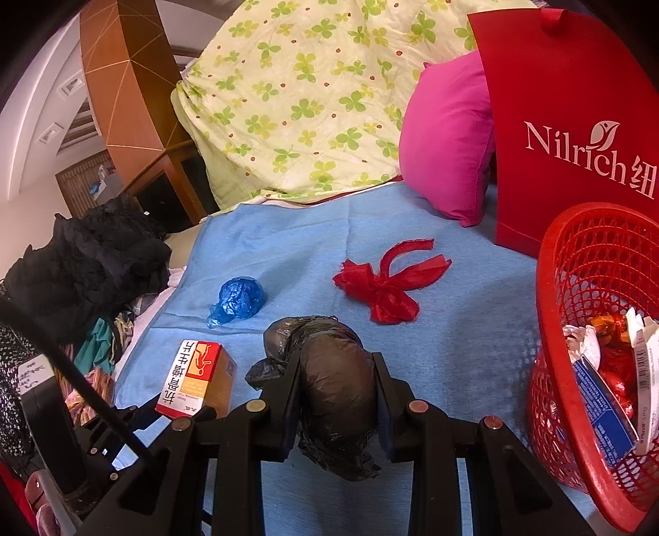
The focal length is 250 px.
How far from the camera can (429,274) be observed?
31.8 centimetres

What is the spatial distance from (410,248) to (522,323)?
0.627ft

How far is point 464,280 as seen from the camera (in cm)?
29.6

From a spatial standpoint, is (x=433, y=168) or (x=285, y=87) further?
(x=285, y=87)

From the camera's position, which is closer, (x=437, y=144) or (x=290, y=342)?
(x=290, y=342)

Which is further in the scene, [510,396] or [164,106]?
[164,106]

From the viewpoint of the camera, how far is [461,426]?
0.228 feet

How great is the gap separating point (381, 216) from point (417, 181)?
11.4 centimetres

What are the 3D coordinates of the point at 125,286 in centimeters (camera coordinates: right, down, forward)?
(-61.5, -1.2, 56.4)

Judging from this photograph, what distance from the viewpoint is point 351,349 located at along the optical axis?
0.113 meters

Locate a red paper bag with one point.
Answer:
(556,124)

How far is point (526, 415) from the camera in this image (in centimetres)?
14.9

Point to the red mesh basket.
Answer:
(548, 297)

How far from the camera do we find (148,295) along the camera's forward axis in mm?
675

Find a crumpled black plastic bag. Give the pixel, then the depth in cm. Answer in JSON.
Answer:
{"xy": [334, 384], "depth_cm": 9.9}

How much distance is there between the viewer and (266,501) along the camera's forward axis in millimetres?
163

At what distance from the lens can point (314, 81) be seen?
736 mm

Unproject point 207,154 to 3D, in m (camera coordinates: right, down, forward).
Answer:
(-0.578, -0.624, 0.939)

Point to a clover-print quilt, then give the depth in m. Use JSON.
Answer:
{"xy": [297, 91], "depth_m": 0.764}

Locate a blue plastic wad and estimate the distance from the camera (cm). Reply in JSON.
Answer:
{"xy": [238, 300], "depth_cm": 35.9}

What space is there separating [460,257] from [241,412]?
0.347 meters

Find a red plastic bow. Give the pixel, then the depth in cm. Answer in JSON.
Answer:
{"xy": [383, 285], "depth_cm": 29.3}

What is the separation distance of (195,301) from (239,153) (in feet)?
2.116
